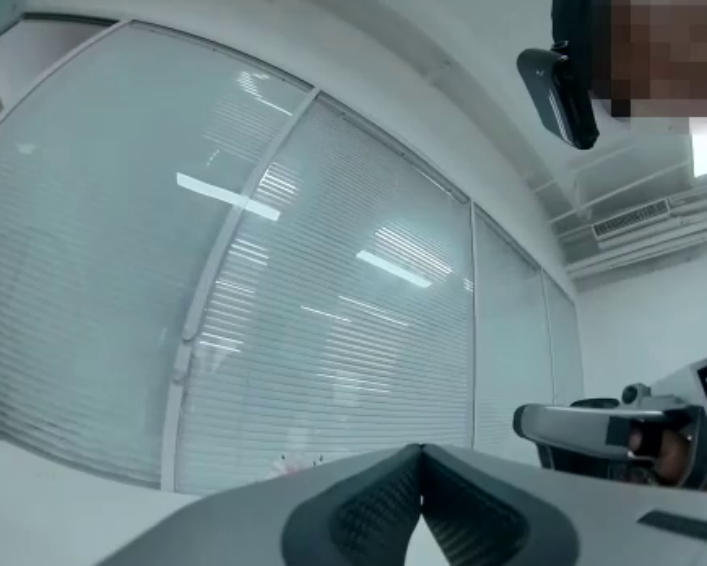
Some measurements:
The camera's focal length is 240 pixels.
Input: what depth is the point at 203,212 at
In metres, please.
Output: 0.692 metres
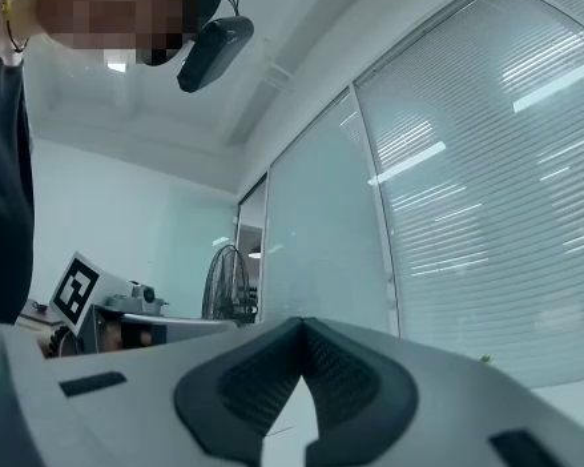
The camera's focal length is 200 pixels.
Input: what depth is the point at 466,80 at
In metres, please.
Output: 0.476 metres
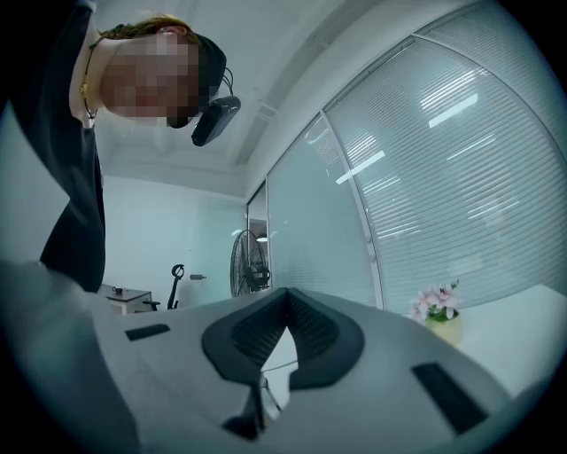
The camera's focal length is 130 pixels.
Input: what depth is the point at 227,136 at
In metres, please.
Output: 2.080 metres
